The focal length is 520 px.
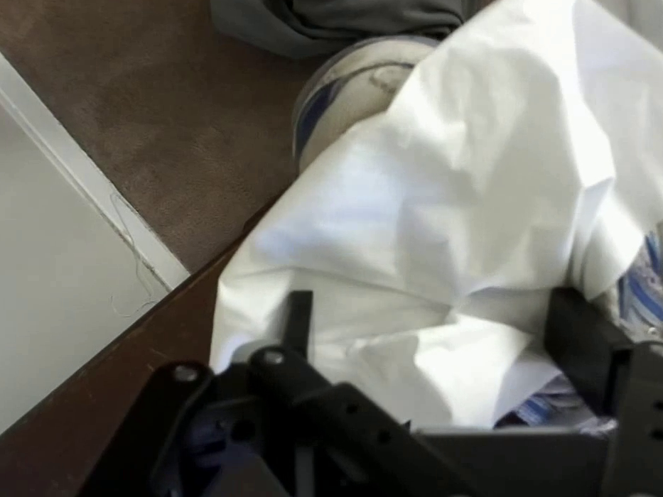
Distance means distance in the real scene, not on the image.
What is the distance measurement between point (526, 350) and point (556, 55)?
8.7 centimetres

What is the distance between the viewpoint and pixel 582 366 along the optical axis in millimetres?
142

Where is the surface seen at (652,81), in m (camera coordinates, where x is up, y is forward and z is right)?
(0.047, 0.147, 0.091)

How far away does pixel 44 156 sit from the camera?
106.1cm

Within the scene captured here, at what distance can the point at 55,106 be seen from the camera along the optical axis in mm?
1111

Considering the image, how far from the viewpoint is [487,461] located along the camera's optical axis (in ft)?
0.290

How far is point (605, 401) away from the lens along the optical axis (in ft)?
0.431

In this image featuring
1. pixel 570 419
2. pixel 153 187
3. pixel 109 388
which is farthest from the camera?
pixel 153 187

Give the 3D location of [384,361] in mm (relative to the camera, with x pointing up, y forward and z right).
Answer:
(-34, 155, 16)

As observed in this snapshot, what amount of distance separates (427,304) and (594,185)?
5.8 centimetres

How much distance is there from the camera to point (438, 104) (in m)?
0.147

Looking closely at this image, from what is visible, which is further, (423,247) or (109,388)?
(109,388)

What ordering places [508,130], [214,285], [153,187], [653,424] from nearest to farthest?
[653,424]
[508,130]
[214,285]
[153,187]

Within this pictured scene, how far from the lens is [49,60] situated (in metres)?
1.083

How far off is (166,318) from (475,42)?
8.61 inches

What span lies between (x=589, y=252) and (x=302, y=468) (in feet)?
0.330

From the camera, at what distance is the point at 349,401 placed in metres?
0.095

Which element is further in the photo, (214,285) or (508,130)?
(214,285)

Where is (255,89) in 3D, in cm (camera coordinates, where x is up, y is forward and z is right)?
(31.2, 102.0, -14.8)

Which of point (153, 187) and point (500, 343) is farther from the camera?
point (153, 187)

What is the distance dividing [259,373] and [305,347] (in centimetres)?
1.8

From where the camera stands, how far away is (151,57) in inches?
40.97

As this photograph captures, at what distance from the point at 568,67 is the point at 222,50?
3.182 feet
